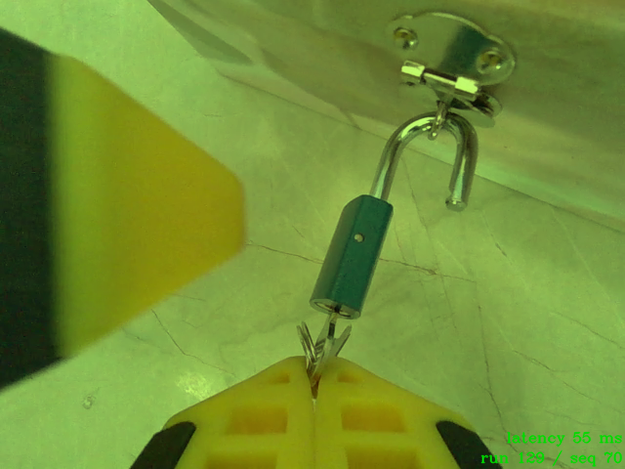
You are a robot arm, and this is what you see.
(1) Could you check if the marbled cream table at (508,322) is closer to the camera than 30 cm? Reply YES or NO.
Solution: YES
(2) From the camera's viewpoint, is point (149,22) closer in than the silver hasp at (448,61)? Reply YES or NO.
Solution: NO
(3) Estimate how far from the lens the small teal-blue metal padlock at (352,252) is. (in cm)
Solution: 8.0 cm
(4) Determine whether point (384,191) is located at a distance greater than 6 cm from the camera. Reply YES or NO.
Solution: YES
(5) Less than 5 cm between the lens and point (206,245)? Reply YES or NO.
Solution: NO
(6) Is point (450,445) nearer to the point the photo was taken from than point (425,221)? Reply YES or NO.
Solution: YES
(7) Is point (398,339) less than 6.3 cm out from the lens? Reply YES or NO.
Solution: NO
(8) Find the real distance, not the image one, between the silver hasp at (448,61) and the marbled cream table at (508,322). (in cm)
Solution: 9.1 cm
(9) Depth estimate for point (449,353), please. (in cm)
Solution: 12.8 cm
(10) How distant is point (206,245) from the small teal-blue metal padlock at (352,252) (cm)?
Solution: 2.9 cm
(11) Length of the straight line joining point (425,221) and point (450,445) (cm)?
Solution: 9.0 cm
